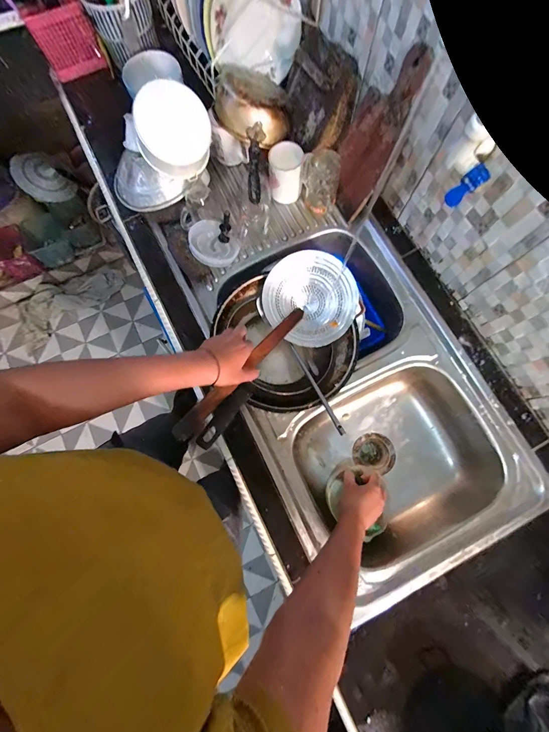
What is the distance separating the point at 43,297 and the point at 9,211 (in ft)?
1.41

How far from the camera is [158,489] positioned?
36.5cm

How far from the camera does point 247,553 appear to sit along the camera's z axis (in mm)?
1296

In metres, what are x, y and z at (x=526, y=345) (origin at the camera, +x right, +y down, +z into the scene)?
(0.486, -0.039, 0.565)

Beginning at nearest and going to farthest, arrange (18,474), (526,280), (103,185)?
(18,474)
(526,280)
(103,185)

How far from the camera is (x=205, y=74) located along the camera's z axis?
2.320ft

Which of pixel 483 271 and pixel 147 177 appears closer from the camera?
pixel 483 271

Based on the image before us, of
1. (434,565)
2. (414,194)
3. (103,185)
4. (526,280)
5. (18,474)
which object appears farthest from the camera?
(103,185)

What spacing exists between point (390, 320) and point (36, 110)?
143.4cm

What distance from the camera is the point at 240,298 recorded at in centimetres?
66.1

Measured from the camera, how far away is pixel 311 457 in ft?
2.50

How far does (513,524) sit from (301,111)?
1.01m

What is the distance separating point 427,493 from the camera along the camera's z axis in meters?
0.71

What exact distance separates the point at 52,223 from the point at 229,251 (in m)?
1.30

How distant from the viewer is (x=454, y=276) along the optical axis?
2.114 ft

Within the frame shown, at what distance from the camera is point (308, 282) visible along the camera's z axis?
0.67 metres

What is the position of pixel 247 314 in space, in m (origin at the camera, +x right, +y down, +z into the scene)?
(-0.063, -0.120, 0.673)

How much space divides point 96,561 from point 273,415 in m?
0.43

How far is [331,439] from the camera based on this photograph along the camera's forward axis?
30.68 inches

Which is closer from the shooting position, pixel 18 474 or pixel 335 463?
pixel 18 474

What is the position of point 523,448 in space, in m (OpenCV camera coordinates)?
(0.518, 0.172, 0.609)

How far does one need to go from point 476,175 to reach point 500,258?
16.6cm

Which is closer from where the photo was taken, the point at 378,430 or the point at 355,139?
the point at 355,139
